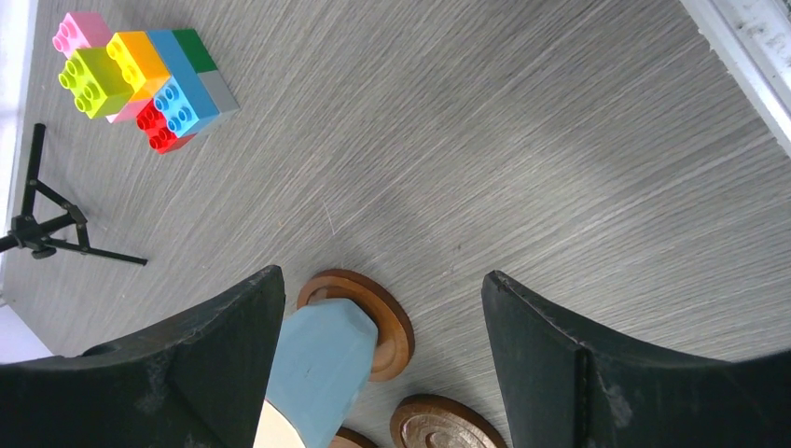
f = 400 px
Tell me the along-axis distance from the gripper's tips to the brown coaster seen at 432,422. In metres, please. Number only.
0.012

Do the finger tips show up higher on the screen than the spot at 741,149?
no

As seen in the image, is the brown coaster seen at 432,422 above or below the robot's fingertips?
below

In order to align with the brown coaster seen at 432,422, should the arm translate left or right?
right

